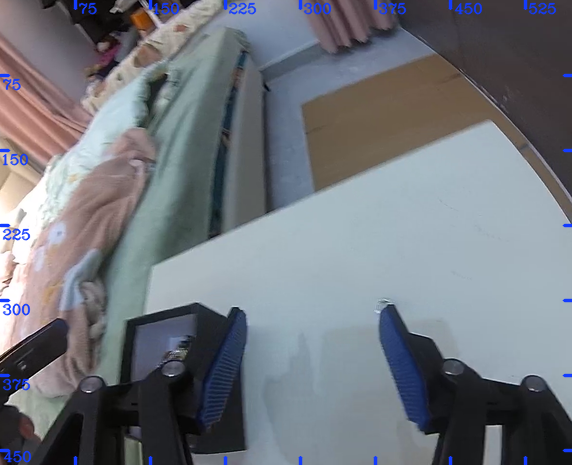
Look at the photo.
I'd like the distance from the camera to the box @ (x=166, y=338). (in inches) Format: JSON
{"result_in": 10.6}

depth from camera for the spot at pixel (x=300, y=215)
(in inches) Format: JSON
{"result_in": 11.5}

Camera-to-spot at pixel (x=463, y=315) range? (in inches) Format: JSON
{"result_in": 6.6}

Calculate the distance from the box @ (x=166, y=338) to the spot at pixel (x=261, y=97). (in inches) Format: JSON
{"result_in": 49.3}

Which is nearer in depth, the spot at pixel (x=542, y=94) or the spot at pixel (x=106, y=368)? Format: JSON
{"result": "spot at pixel (x=106, y=368)"}

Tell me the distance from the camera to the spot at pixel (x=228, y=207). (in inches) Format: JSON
{"result_in": 26.3}

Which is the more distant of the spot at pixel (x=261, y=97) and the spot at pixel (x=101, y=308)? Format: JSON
{"result": "spot at pixel (x=261, y=97)"}

